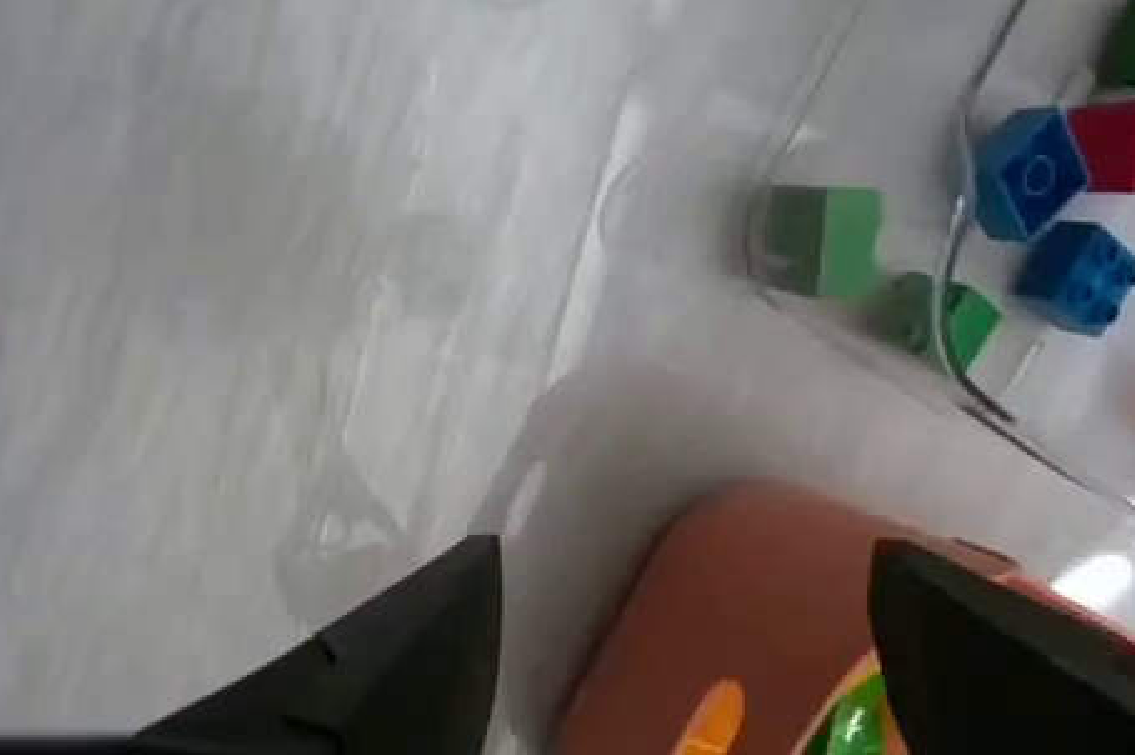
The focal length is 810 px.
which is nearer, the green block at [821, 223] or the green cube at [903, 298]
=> green block
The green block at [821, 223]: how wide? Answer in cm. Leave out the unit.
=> 3.7
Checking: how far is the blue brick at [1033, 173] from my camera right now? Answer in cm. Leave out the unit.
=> 27.8
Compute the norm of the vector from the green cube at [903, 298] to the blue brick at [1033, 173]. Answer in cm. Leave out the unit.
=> 5.9
